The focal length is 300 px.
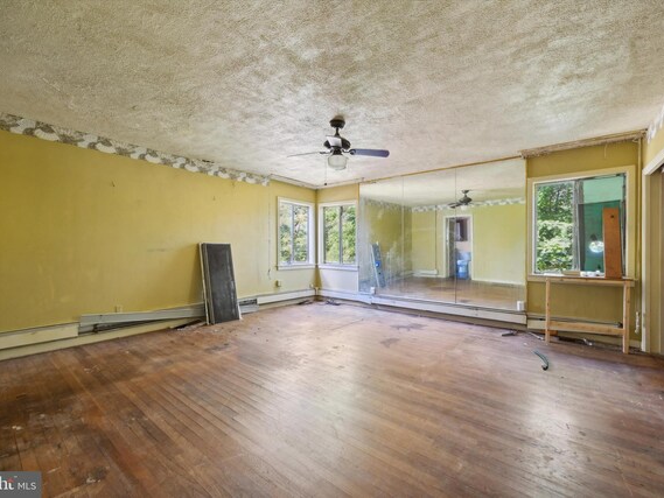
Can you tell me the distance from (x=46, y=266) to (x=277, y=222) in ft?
13.2

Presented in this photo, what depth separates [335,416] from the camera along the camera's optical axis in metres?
2.39

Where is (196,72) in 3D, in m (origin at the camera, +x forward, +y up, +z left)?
(2.75, 1.61, 1.24)

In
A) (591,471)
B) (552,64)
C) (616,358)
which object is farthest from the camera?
(616,358)

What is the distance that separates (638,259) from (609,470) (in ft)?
11.7

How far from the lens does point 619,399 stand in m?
2.66

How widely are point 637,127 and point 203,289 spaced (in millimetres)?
6919

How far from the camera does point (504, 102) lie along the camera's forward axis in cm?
320

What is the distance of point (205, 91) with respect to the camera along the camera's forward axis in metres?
3.07

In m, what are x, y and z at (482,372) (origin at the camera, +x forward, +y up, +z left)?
(3.24, -1.33, -1.62)

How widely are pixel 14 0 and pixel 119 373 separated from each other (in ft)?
10.6

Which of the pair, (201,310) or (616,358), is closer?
(616,358)

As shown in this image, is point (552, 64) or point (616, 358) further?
point (616, 358)

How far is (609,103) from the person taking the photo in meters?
3.20

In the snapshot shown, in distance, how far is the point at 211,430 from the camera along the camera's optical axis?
7.23 feet

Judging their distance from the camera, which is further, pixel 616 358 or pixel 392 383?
pixel 616 358

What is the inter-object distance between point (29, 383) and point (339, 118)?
4.29m

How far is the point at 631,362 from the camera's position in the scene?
3566 millimetres

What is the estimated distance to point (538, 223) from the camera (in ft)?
16.0

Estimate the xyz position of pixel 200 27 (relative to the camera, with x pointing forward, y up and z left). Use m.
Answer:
(2.18, 1.60, 0.95)

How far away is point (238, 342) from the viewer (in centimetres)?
434

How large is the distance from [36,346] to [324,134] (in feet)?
15.3

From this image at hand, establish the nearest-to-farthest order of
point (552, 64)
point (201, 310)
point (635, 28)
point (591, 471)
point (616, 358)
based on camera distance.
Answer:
1. point (591, 471)
2. point (635, 28)
3. point (552, 64)
4. point (616, 358)
5. point (201, 310)
